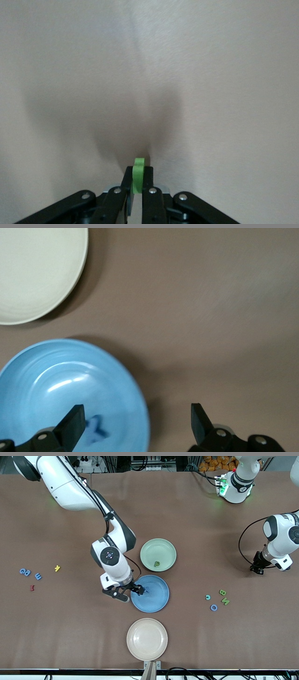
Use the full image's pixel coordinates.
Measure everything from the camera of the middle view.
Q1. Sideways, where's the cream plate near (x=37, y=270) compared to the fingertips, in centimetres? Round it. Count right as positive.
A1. -13

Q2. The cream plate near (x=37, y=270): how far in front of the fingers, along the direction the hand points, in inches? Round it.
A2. 3

